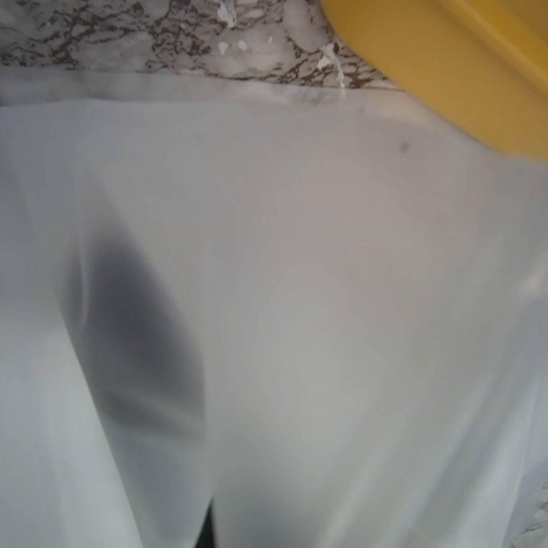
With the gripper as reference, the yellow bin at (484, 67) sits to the right.
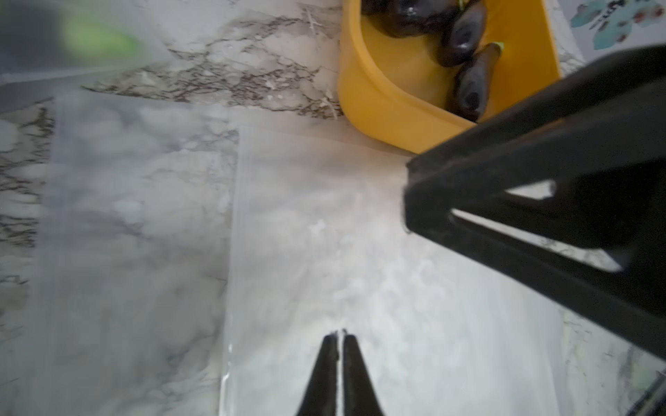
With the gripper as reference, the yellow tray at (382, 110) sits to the right.
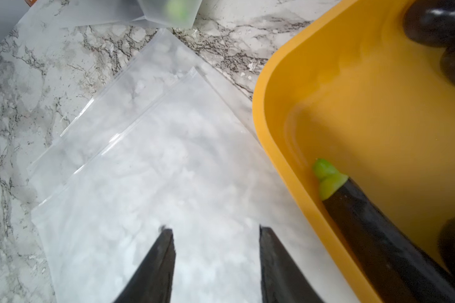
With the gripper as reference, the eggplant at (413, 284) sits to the right.
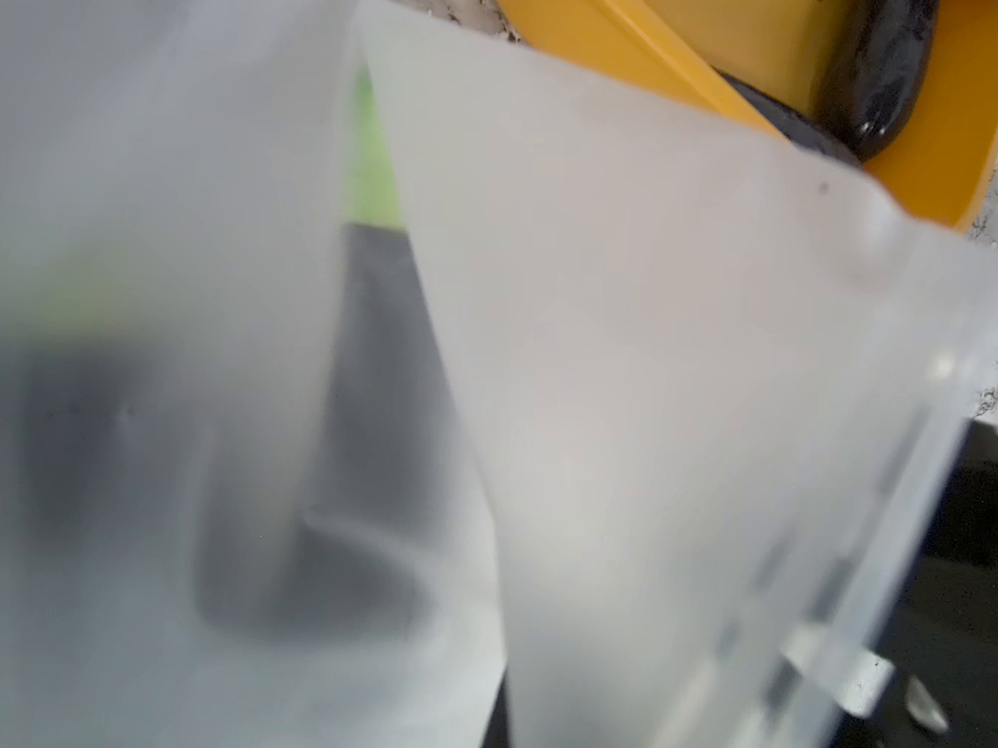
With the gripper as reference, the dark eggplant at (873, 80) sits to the right.
